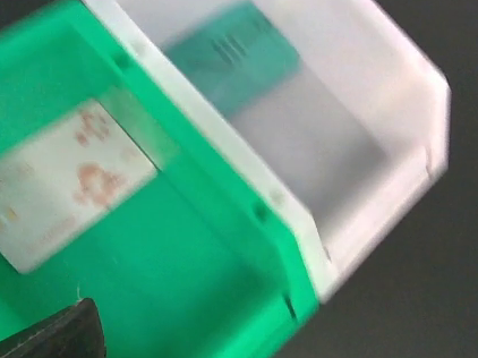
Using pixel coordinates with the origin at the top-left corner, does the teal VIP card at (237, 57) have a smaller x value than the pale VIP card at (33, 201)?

no

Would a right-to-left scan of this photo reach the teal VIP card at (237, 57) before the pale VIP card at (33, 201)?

yes

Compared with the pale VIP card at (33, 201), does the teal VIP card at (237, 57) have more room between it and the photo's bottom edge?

yes

